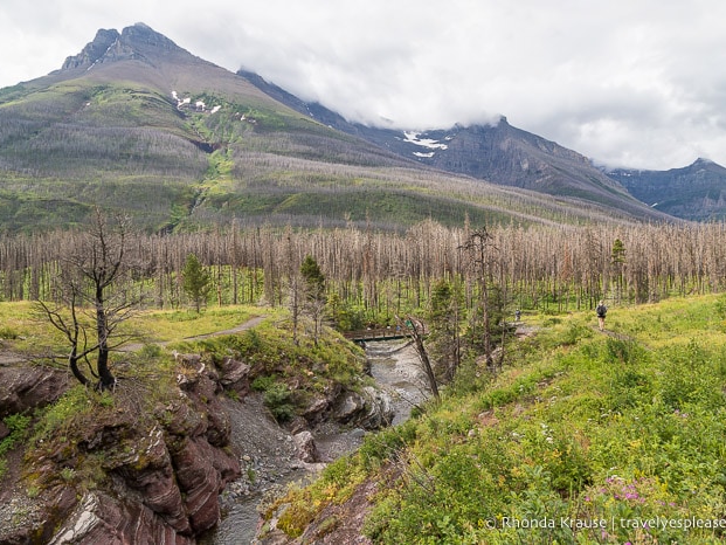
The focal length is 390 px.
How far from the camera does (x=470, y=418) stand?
14892 mm

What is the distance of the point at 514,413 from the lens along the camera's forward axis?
13752 millimetres

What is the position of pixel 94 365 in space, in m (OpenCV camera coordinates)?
(-15.90, 5.52, 23.00)

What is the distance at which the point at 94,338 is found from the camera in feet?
92.6

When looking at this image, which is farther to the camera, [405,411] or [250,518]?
[405,411]

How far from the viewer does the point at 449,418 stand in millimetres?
15571

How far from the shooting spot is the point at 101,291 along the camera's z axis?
18.3 m

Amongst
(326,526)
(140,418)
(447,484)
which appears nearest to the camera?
(447,484)

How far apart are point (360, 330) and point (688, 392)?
6526 cm

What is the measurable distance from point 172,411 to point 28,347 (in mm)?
8852

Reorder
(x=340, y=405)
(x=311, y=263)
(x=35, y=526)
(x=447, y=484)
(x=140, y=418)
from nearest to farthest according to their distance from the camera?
1. (x=447, y=484)
2. (x=35, y=526)
3. (x=140, y=418)
4. (x=340, y=405)
5. (x=311, y=263)

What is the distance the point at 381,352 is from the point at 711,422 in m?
60.4

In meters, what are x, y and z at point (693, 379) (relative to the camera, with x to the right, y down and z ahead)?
(8.86, 2.88, 10.43)

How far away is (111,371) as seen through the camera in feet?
74.2

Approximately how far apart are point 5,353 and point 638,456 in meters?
27.5

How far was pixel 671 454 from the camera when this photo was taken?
7473mm

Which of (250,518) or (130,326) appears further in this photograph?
(130,326)

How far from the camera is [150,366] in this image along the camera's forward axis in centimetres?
2447

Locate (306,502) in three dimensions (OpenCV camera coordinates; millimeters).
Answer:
(-2282, 9348, 15800)

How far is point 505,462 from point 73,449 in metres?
18.3

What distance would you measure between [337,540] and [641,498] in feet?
27.3

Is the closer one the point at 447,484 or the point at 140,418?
the point at 447,484

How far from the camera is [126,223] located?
19.7 metres
